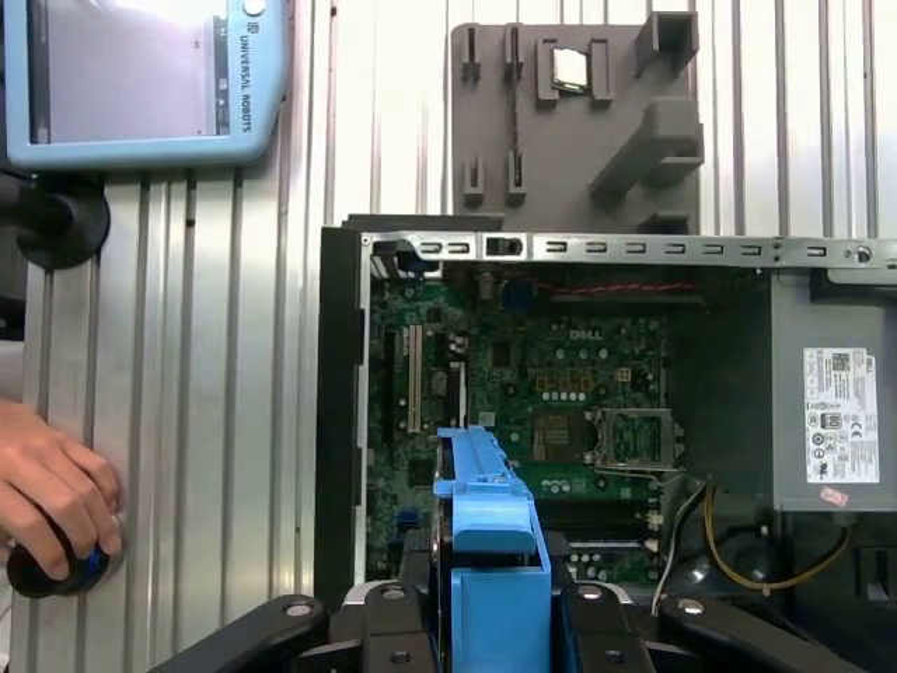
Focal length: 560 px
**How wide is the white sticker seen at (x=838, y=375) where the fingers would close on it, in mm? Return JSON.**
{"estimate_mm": 42}

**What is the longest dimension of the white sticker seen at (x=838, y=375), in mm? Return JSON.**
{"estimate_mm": 77}

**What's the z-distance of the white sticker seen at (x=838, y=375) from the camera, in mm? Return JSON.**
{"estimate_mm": 318}

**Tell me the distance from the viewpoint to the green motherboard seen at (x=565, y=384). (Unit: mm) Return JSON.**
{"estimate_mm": 451}

